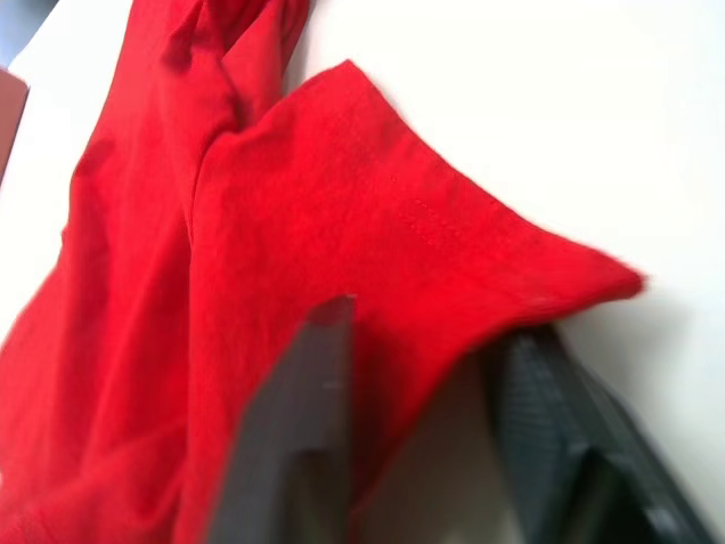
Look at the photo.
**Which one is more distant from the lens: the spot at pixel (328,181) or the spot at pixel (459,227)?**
The spot at pixel (328,181).

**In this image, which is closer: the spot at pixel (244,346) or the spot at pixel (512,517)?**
The spot at pixel (512,517).

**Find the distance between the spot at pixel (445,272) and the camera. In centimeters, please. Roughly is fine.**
10cm.

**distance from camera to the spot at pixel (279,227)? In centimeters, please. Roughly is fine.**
12cm.

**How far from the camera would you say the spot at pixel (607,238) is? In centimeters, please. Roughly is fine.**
9cm.

